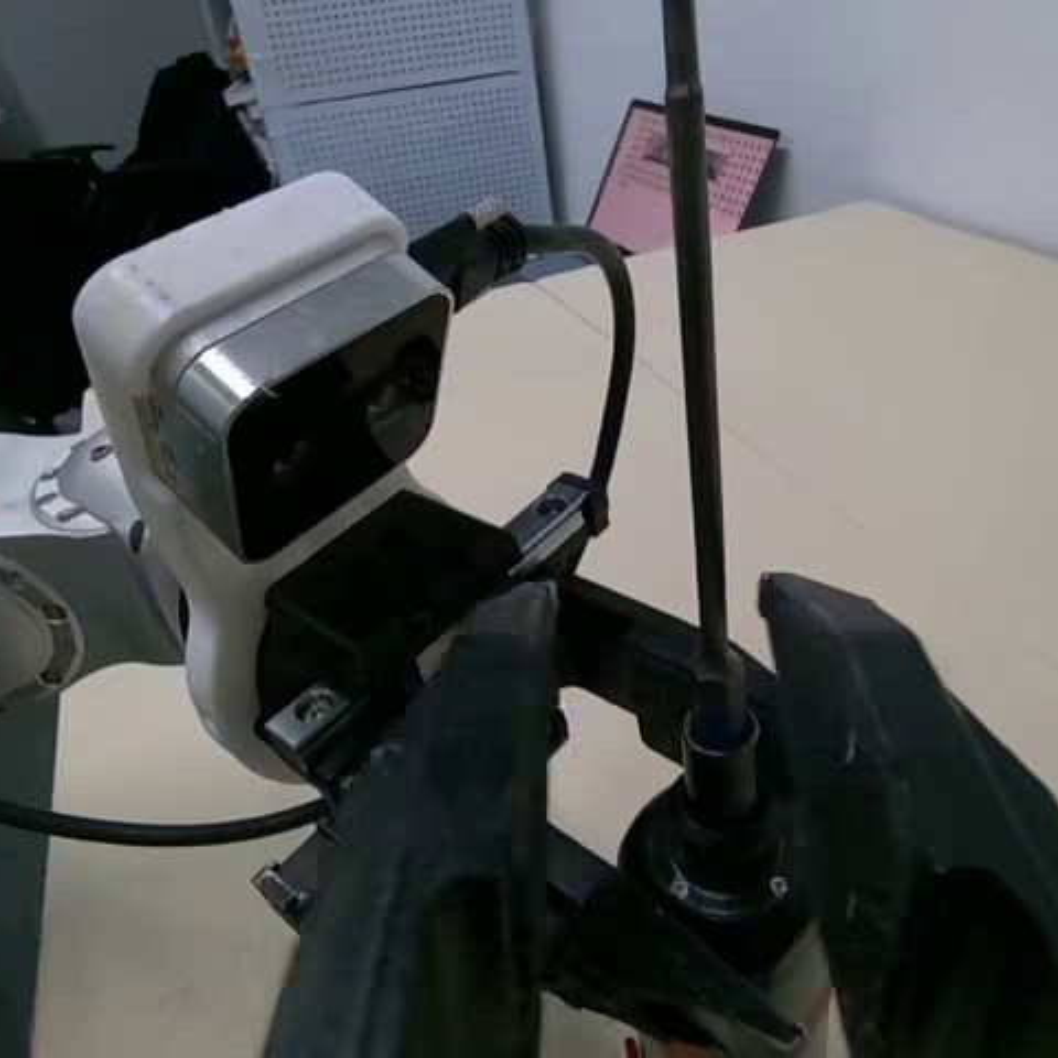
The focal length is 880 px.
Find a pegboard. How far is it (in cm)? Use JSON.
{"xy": [314, 49], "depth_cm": 117.6}
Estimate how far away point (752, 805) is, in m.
0.12
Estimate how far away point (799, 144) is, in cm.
88.5
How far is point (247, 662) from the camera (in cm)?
16.0
